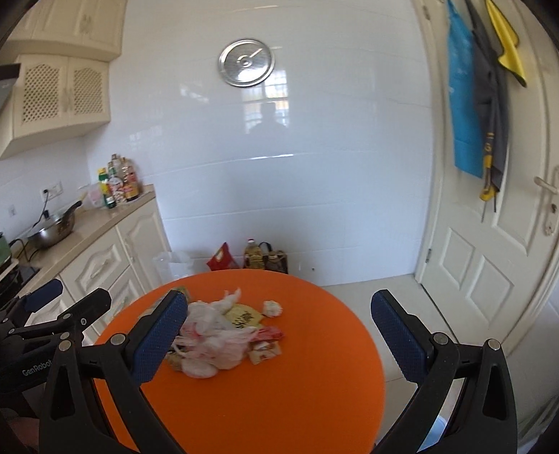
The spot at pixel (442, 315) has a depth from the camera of 1049 mm.
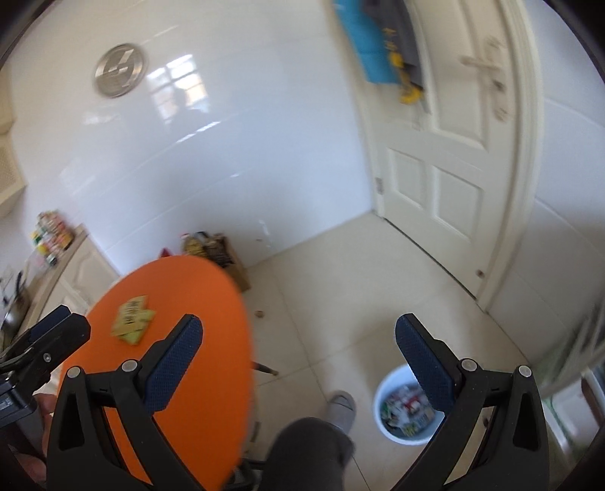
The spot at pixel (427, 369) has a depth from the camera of 75 mm.
